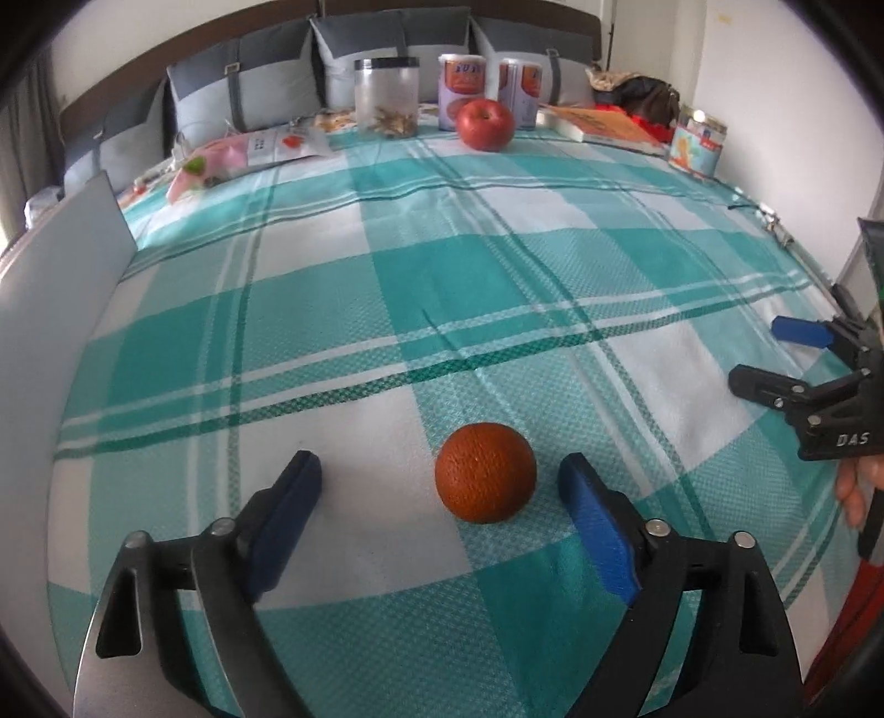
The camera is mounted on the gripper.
width across the orange located at (485, 473):
3.1 cm
camera depth of the red apple located at (485, 123):
29.7 cm
the orange located at (485, 473) distance from the teal checked cloth located at (442, 286):
10.9 cm
lens-to-orange located at (485, 473) distance:
9.2 cm
